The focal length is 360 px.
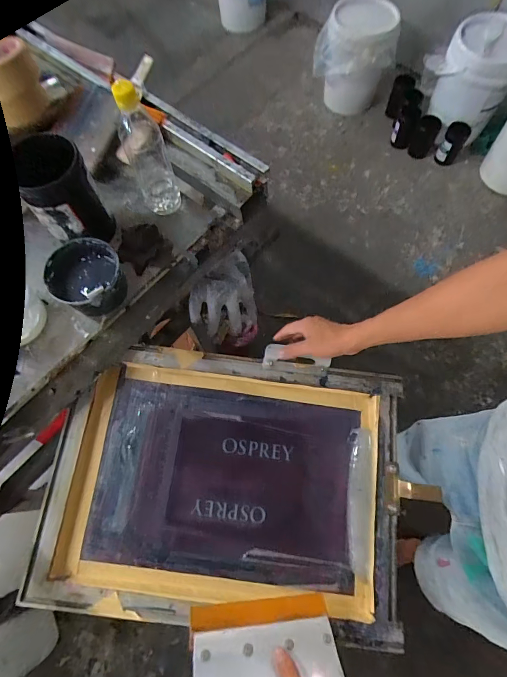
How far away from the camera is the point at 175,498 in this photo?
2.028ft

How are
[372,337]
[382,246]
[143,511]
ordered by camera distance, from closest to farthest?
[372,337], [143,511], [382,246]

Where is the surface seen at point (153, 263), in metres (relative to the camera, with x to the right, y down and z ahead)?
(-0.171, -0.128, 0.620)

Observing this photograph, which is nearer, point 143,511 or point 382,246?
point 143,511

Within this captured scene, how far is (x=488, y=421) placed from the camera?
582mm

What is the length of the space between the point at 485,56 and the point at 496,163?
15.81 inches

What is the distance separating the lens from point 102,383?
65.6 centimetres

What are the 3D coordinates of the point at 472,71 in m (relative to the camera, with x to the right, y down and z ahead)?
(0.839, -1.024, 1.392)

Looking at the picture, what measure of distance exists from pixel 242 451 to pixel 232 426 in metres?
0.05

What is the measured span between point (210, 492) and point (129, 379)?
252mm

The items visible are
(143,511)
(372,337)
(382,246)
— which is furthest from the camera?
(382,246)

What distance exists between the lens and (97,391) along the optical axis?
65.1 cm

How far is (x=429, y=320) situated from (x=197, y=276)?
404mm

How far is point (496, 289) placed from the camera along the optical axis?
405mm

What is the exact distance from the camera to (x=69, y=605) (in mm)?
550

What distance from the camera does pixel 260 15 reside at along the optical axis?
1.71 m

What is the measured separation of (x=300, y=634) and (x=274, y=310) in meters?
1.08

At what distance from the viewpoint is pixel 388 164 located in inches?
65.40

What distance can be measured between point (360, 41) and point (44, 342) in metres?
1.63

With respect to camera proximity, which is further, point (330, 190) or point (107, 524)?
point (330, 190)

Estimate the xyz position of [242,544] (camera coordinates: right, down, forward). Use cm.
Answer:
(-1.8, 34.6, 60.9)

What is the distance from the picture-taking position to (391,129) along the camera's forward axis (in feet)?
5.55
